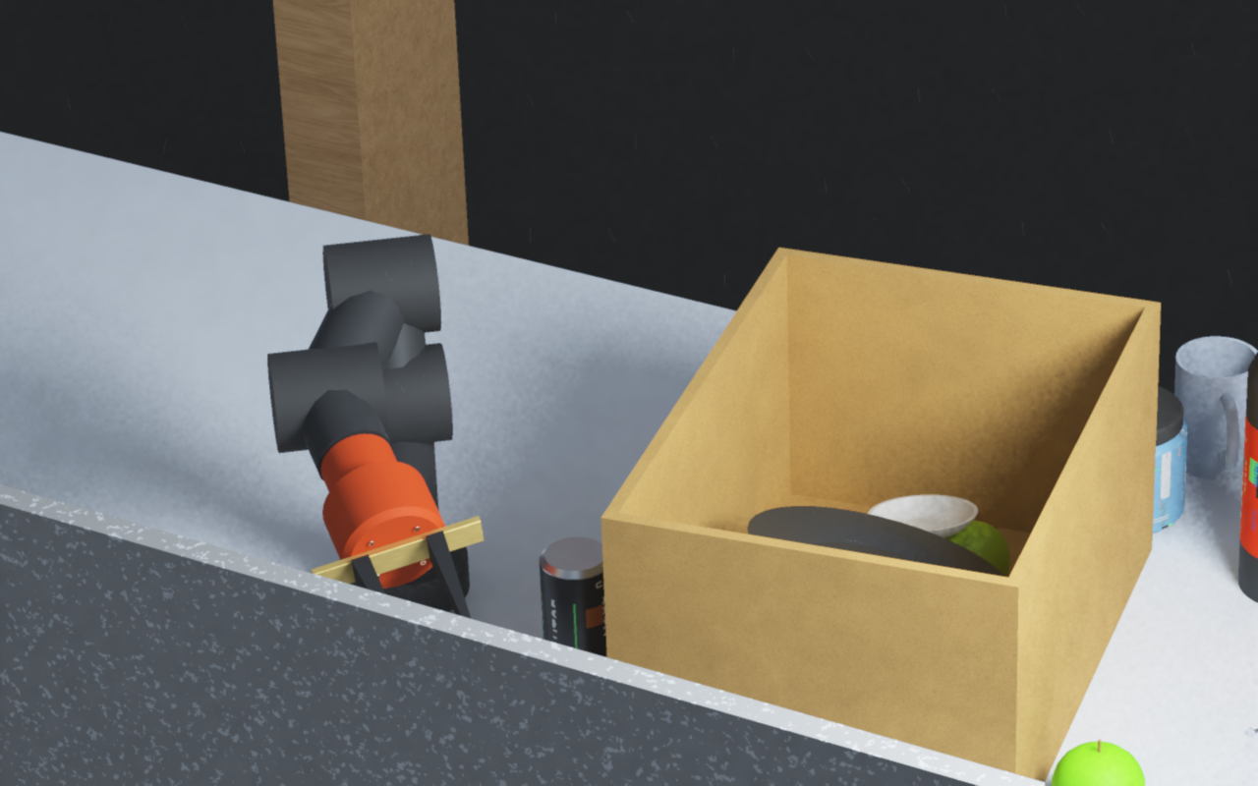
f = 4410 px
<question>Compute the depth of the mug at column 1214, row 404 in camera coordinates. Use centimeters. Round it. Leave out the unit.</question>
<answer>346</answer>
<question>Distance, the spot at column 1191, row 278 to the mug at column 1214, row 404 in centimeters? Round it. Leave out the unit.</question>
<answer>203</answer>
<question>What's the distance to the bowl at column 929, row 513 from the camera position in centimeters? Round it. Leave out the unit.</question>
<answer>335</answer>
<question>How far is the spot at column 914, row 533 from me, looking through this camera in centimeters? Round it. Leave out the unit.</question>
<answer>327</answer>
